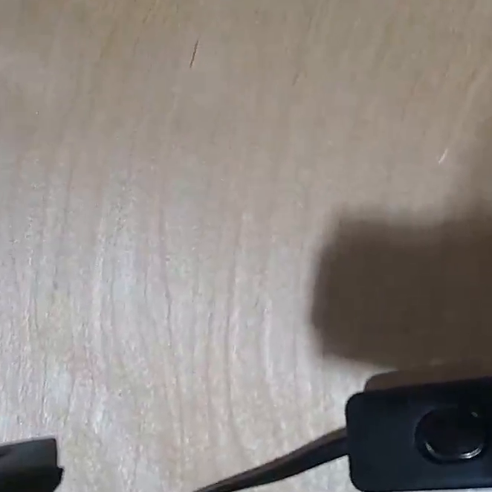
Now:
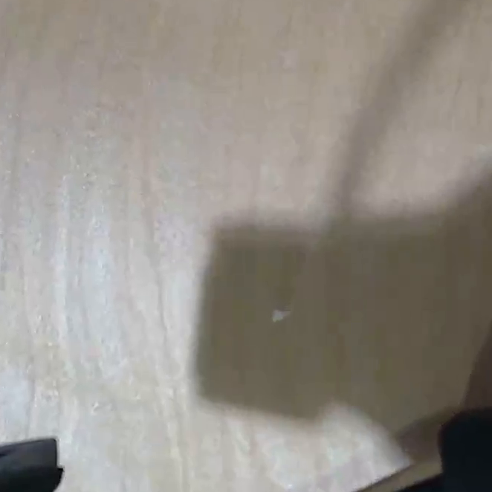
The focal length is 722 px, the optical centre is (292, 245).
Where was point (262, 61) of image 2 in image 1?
[245, 139]
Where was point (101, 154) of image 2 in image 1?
[130, 203]
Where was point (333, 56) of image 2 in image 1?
[293, 138]
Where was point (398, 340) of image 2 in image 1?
[331, 341]
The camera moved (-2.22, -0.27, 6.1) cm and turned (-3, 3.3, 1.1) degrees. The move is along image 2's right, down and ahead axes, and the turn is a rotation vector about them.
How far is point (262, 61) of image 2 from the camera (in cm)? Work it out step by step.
In image 1: (245, 139)
Lens distortion: small
Without the rotation = (245, 139) rotated by (3, -3.3, -1.1) degrees = (200, 101)
Parallax in x = 200 − 262 = -62 px
Pixels from centre = 200 − 292 = -92 px
Depth = (focal length × move right − pixels from centre × move ahead) ÷ parallax = (722 × (-2.22) − (-92) × 6.1) ÷ (-62) = (-1602.84 − (-561.2)) ÷ (-62) = -1041.64 ÷ (-62) = 16.8 cm
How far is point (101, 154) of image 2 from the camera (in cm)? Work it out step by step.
In image 1: (130, 203)
Lens distortion: small
Without the rotation = (130, 203) rotated by (3, -3.3, -1.1) degrees = (84, 168)
Parallax in x = 84 − 101 = -17 px
Pixels from centre = 84 − 292 = -208 px
Depth = (focal length × move right − pixels from centre × move ahead) ÷ parallax = (722 × (-2.22) − (-208) × 6.1) ÷ (-17) = (-1602.84 − (-1268.8)) ÷ (-17) = -334.04 ÷ (-17) = 19.6 cm
